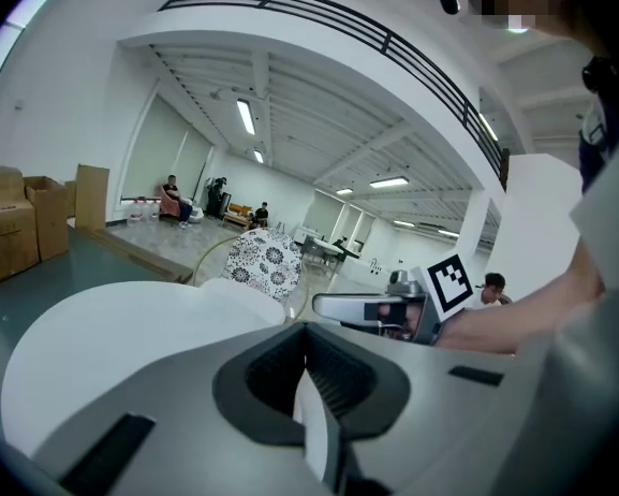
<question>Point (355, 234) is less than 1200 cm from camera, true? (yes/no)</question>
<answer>Yes.</answer>
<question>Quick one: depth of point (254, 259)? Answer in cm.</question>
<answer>83.8 cm.</answer>
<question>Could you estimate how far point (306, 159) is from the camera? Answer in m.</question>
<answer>4.262 m.</answer>
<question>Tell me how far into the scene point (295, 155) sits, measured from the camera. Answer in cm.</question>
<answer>421.8 cm.</answer>
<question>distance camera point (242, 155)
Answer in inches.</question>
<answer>187.9 in.</answer>
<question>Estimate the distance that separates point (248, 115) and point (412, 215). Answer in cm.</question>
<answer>546.7 cm.</answer>
